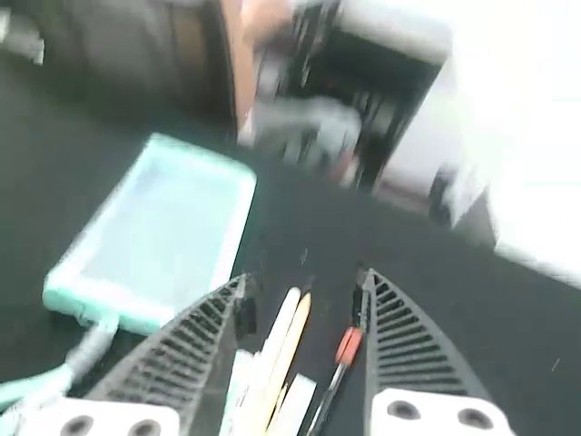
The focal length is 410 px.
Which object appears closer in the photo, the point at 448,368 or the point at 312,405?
the point at 448,368

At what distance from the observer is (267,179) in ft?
1.377

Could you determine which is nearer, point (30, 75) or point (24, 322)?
point (24, 322)

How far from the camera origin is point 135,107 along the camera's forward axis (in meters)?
0.434

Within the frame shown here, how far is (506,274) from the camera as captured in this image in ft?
1.354

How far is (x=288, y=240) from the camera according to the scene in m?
0.375

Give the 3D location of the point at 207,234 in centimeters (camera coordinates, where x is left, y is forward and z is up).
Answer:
(7.9, 35.9, -1.4)

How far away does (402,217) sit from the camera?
431 millimetres

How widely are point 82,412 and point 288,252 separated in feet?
0.969

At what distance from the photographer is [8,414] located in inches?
9.39

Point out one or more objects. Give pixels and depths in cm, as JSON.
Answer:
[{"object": "pens", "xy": [289, 341], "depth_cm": 30.9}, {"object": "pouch", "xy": [155, 235], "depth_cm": 34.4}]

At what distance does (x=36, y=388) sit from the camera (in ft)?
0.819

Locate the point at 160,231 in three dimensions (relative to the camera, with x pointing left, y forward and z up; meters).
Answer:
(0.117, 0.349, -0.011)

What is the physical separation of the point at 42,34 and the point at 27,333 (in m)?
0.380

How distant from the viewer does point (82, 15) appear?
1.559 ft

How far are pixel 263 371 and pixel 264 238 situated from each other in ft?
0.394

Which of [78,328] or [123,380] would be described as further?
[78,328]

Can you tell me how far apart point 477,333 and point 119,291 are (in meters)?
0.297
